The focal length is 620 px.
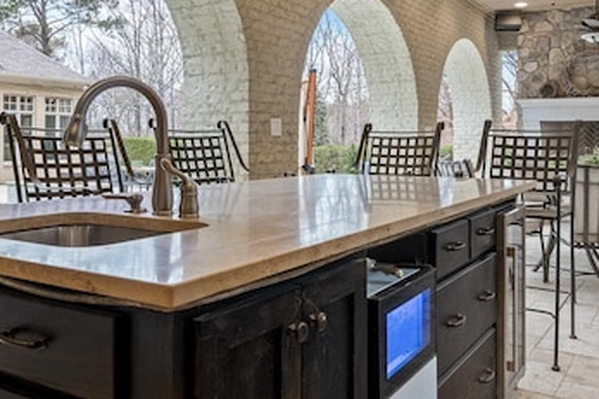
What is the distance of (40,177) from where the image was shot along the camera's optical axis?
3.09 meters

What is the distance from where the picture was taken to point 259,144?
4666mm

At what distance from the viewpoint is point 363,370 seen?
136 cm

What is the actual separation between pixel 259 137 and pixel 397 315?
3295 mm

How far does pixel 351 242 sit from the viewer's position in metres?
1.26

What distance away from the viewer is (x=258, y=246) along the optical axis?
1147 mm

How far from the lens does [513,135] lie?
149 inches

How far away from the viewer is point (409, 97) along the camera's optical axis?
6.98 metres

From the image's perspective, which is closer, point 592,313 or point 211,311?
point 211,311

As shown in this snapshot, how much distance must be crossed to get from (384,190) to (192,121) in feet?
9.36

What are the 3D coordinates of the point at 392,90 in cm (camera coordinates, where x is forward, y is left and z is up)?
(706, -109, 127)

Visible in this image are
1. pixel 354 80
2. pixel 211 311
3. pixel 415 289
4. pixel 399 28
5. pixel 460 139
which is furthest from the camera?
pixel 354 80

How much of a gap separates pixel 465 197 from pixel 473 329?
453mm

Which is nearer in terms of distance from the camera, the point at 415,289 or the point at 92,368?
the point at 92,368

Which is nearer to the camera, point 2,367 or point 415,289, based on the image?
point 2,367

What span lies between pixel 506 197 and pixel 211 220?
4.18 feet

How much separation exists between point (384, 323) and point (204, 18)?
3.58 meters

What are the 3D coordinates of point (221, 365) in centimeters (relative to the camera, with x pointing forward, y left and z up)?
(96, 12, -25)

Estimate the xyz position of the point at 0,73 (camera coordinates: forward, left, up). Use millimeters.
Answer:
(8959, 4260, 1817)

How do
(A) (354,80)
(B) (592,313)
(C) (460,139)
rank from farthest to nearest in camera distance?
(A) (354,80) > (C) (460,139) > (B) (592,313)

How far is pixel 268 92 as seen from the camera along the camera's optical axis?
4.68 m

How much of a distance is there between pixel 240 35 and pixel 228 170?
0.98 meters

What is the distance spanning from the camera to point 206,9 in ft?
14.5
